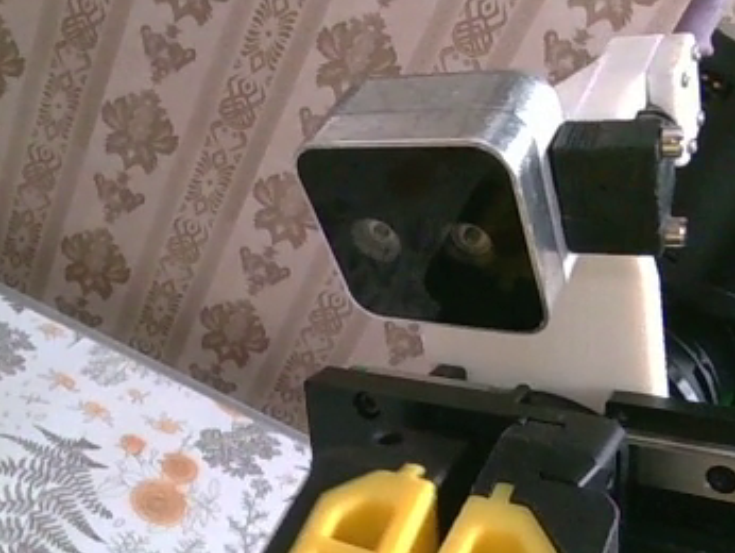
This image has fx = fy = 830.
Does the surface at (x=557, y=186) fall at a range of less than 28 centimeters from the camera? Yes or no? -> yes
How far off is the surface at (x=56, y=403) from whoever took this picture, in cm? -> around 61.5 centimeters
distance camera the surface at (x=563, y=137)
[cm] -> around 13.5 centimeters
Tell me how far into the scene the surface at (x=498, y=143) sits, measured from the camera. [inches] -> around 5.0 inches
